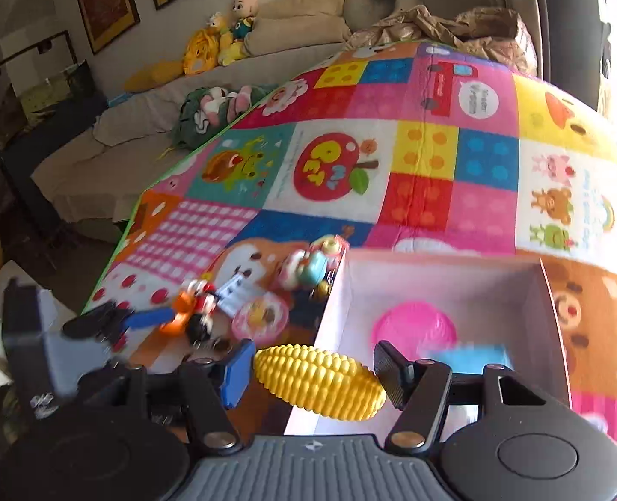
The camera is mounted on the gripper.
The camera is separated from the spot at (x=302, y=78) by 64.6cm.
Along the camera's viewing axis, the spot at (x=352, y=208) is 47.1cm out.
Of the spot at (x=193, y=325) and the spot at (x=106, y=154), nearest the camera position is the spot at (x=193, y=325).
Of the pair the spot at (x=245, y=271) and the spot at (x=139, y=126), the one farther out is the spot at (x=139, y=126).
In camera coordinates, the spot at (x=120, y=140) has a depth of 183.3cm.
